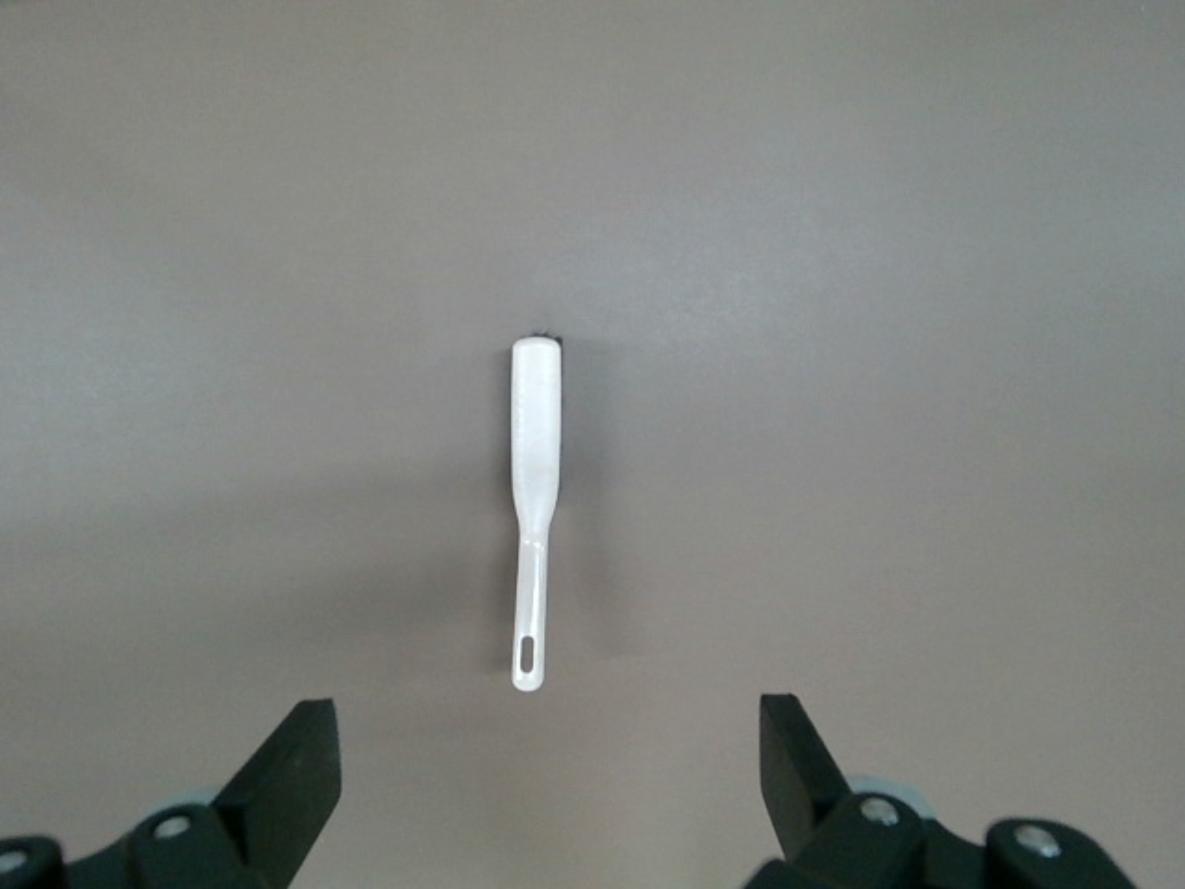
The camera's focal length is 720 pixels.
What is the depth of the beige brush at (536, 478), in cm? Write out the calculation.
True size ≈ 27.2 cm
Opposite edges: (536, 336), (536, 689)
Size in pixels = 689 − 336 = 353 px
Depth = focal length × true size ÷ size in pixels = 720 × 27.2 ÷ 353 = 55.5 cm
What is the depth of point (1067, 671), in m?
0.643
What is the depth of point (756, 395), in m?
0.609
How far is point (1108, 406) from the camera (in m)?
0.613
